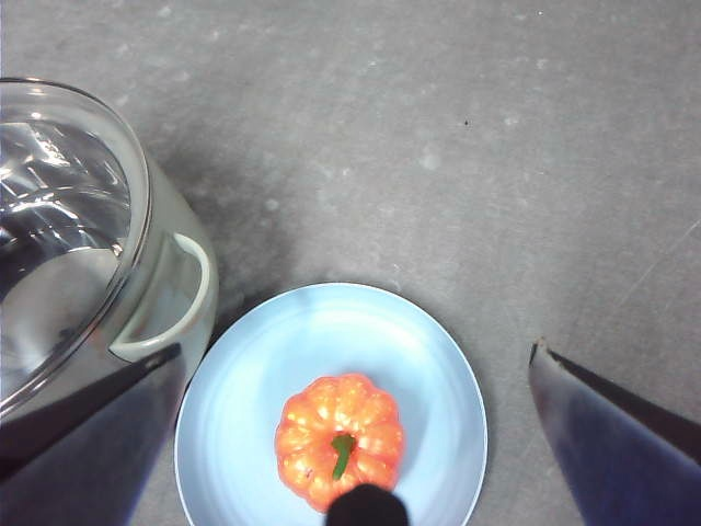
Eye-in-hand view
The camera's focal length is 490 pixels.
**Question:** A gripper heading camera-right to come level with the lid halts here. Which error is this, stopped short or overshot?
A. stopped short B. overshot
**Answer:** B

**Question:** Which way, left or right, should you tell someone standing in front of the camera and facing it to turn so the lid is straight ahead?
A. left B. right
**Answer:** B

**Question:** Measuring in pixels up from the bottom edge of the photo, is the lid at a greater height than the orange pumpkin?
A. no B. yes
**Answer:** B

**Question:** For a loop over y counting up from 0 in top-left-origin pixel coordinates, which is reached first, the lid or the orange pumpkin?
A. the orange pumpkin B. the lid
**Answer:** B

